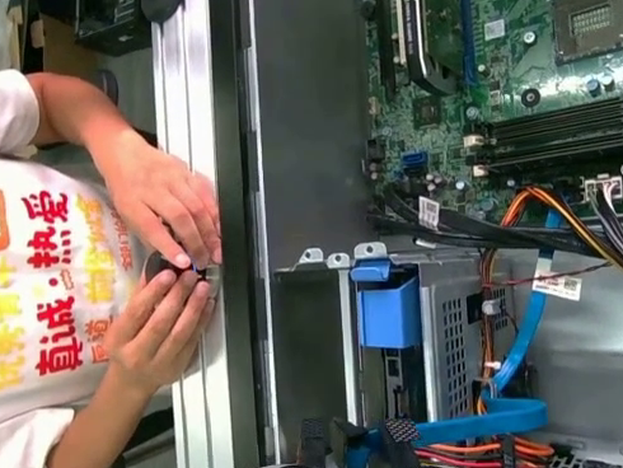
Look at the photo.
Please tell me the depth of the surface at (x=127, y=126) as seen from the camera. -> 62.5 cm
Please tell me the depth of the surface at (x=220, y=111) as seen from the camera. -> 27.0 cm
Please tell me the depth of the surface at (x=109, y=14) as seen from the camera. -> 187.8 cm
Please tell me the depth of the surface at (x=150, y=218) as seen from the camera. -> 48.9 cm
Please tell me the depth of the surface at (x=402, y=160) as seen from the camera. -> 37.6 cm
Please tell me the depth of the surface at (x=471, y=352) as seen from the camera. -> 26.7 cm
